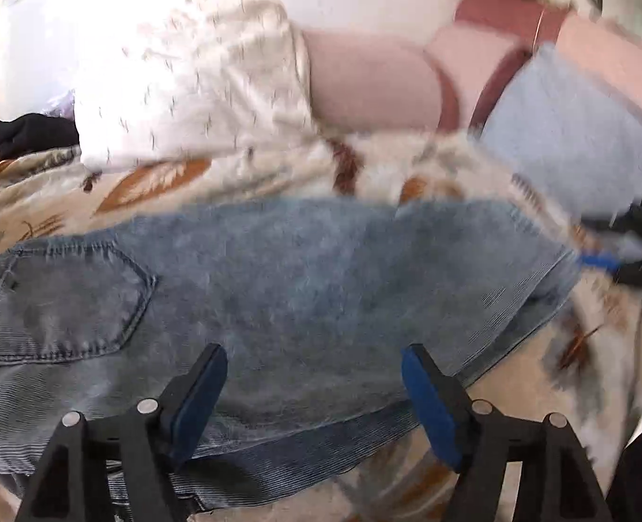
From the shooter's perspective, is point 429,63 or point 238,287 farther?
point 429,63

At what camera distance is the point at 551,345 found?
0.21 metres

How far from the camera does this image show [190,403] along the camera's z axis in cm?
7.0

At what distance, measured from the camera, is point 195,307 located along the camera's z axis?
0.545ft

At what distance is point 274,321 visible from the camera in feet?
0.55

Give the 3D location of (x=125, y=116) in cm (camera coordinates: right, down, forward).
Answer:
(-26.0, -19.8, 28.7)

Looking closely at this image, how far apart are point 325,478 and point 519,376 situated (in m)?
0.17

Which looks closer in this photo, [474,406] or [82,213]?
[474,406]

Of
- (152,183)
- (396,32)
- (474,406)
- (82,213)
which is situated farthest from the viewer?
(396,32)

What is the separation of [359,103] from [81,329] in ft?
1.82

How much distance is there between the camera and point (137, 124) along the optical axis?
29.6cm

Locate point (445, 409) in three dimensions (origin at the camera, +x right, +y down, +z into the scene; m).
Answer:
(0.035, 0.041, 0.068)

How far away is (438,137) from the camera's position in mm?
568

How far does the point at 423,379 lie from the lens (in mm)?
87

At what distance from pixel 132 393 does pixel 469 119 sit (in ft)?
2.73

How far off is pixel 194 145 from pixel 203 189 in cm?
8.8

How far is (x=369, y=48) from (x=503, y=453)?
661 mm

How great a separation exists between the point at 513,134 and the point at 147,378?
0.75m

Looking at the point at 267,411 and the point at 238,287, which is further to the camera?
the point at 238,287

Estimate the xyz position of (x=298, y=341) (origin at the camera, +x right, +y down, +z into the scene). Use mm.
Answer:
(-13, 46, 161)

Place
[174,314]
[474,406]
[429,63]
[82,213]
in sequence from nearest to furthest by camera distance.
[474,406]
[174,314]
[82,213]
[429,63]

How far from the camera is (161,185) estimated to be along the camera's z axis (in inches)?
12.15

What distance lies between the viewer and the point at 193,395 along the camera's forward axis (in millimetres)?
73
